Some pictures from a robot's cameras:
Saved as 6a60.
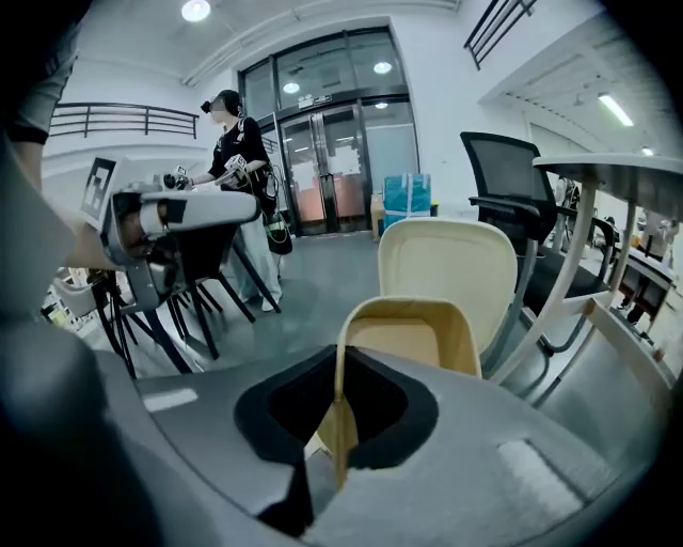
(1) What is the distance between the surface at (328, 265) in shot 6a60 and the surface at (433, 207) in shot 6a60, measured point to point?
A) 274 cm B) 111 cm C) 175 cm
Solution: C
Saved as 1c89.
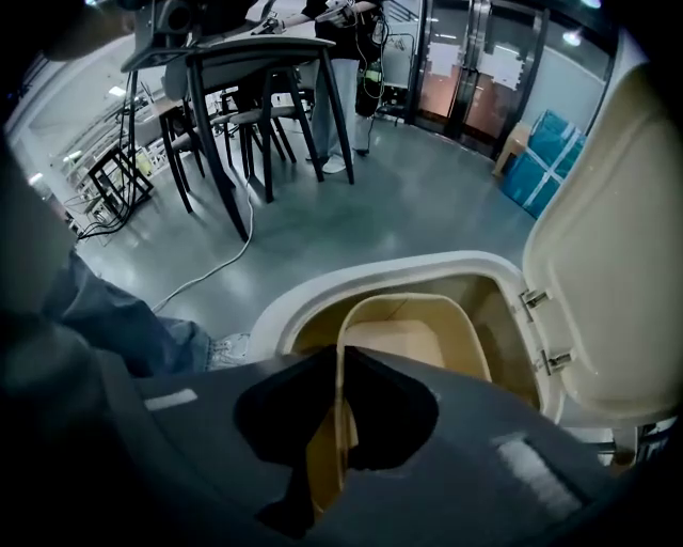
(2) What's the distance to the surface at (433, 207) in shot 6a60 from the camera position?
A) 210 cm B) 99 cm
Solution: A
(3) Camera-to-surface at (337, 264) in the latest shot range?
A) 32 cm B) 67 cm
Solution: B
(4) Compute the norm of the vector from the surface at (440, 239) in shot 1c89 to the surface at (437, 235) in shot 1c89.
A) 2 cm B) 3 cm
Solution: B
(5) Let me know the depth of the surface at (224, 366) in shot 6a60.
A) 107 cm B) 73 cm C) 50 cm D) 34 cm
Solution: B
